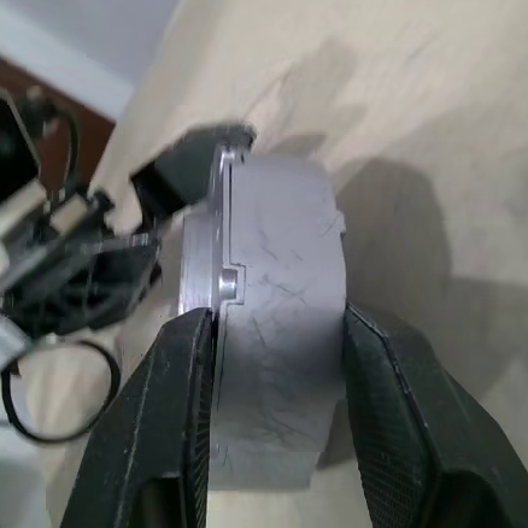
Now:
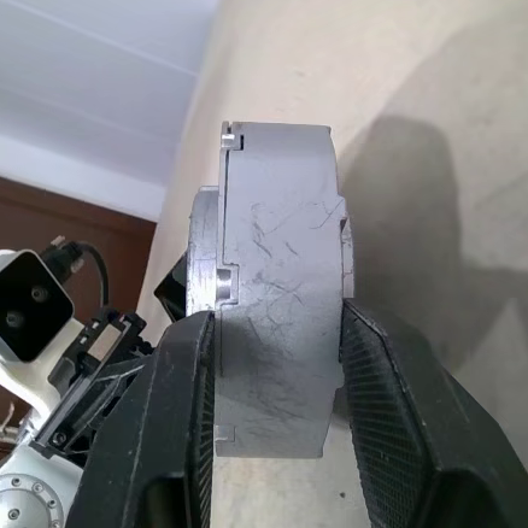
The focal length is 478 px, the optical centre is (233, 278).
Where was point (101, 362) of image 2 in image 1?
[61, 234]
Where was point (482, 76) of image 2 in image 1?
[514, 31]
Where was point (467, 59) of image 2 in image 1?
[502, 11]
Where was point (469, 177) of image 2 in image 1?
[478, 125]
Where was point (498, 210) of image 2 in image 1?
[501, 160]
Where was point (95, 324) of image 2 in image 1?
[56, 195]
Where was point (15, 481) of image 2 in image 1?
out of view
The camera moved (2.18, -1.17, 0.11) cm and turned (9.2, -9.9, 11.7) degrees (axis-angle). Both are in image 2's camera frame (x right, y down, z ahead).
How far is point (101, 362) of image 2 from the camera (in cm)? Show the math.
Same point in image 1: (61, 234)
Lens distortion: small
Without the rotation = (61, 234) rotated by (-9.2, 9.9, -11.7) degrees = (151, 337)
Disparity in x = 151 - 101 = 50 px
Pixels from centre = 151 - 233 = -82 px
Depth = (focal length * move right - pixels from centre * move ahead) / disparity = (478 * 2.18 - (-82) * 0.11) / 50 = (1042.04 - (-9.02)) / 50 = 1051.06 / 50 = 21.0 cm
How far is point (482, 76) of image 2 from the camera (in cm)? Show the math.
Same point in image 1: (514, 31)
Lens distortion: small
Without the rotation = (514, 31) rotated by (-9.2, 9.9, -11.7) degrees = (556, 40)
Disparity in x = 556 - 482 = 74 px
Pixels from centre = 556 - 233 = 323 px
Depth = (focal length * move right - pixels from centre * move ahead) / disparity = (478 * 2.18 - 323 * 0.11) / 74 = (1042.04 - 35.53) / 74 = 1006.51 / 74 = 13.6 cm
